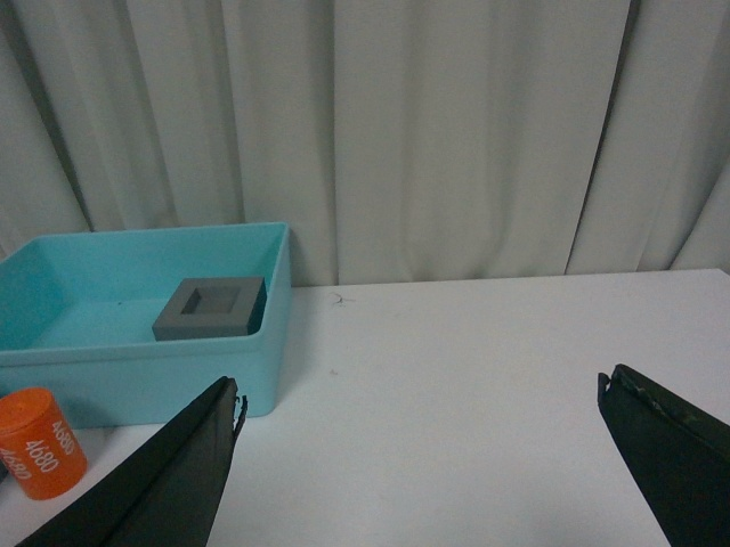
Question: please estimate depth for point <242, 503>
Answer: 35.9cm.

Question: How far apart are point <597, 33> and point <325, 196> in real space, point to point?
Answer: 33.7cm.

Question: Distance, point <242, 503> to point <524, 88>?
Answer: 49.4cm.

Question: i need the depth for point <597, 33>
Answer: 45.6cm.

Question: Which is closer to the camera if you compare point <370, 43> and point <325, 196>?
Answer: Point <370, 43>.

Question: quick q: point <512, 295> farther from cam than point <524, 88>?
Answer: Yes.

